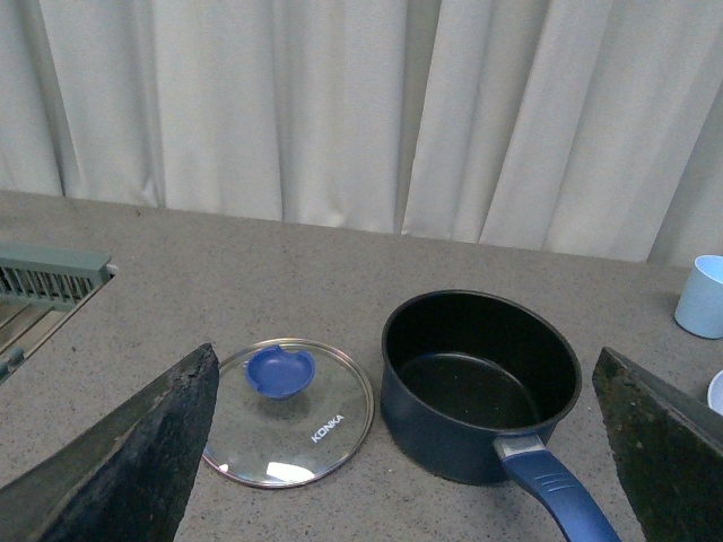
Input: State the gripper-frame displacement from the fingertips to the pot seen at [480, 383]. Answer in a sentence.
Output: From the current fingertip position, the pot is reached by moving 11.3 cm to the right, 25.8 cm down and 26.7 cm forward.
